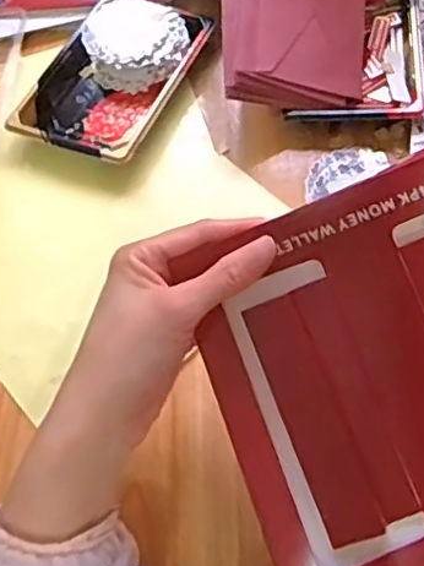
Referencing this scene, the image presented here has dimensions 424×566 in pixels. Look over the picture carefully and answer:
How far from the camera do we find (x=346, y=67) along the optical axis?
1.731ft

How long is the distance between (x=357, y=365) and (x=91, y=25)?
38.8 centimetres

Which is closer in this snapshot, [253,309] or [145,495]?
[253,309]

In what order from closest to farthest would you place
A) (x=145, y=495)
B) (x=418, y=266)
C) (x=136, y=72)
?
(x=418, y=266)
(x=145, y=495)
(x=136, y=72)

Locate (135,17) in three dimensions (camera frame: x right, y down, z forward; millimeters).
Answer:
(-67, -227, 573)

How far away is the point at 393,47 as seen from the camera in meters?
0.544

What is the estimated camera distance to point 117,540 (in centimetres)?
37.9

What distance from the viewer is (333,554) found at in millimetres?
377

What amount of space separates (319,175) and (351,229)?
0.161 metres

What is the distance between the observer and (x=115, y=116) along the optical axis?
1.861 ft

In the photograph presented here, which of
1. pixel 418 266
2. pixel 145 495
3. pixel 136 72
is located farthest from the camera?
pixel 136 72

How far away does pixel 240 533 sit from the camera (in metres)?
0.423

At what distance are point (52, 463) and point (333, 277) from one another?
159mm

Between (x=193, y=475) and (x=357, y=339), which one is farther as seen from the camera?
(x=193, y=475)

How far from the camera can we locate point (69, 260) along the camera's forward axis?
52.0 centimetres

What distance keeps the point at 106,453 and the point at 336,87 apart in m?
0.315

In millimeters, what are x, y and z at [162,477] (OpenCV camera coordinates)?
(-27, 108, 443)

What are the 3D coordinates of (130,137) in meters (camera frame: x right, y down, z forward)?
(-0.064, -0.115, 0.544)

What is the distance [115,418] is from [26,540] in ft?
0.205

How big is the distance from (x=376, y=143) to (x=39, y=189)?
10.36 inches

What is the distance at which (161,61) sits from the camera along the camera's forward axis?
55.7 centimetres

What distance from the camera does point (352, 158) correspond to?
509 millimetres

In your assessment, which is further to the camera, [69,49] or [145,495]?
[69,49]
